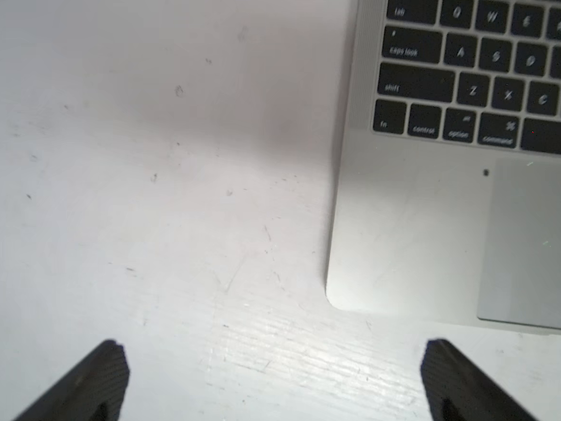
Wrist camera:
Input: Estimate how far the laptop at (537, 195) sits to the left or right of the gripper tips. (Unit: cm) Reply in plain English.
Output: 14.7 cm right.
Input: How far is the laptop at (537, 195) in front of your fingers, counting only the direction they point in cm? Reply in plain English.
Output: The laptop at (537, 195): 9.3 cm.
